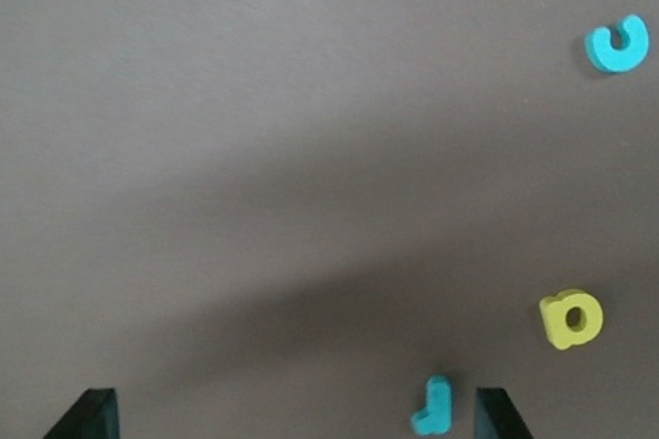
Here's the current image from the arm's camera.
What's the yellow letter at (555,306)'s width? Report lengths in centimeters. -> approx. 2.8 centimeters
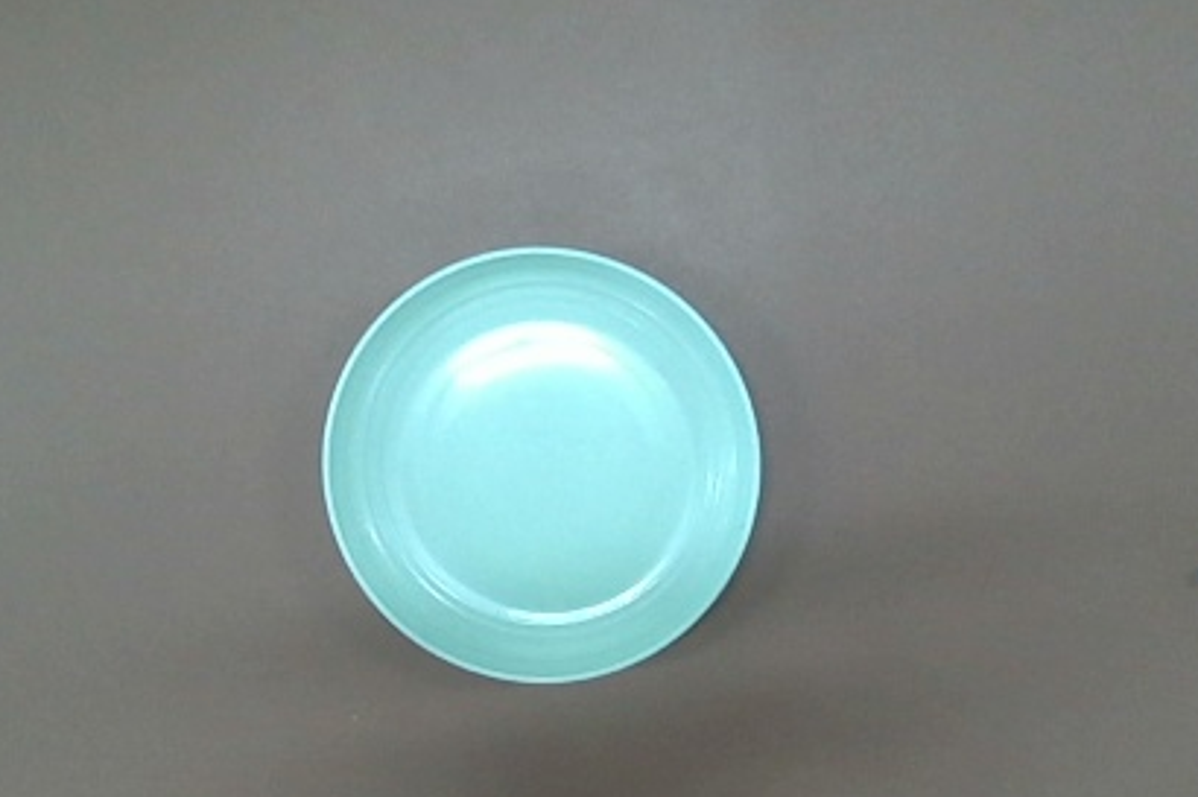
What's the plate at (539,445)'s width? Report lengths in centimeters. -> approx. 19.5 centimeters
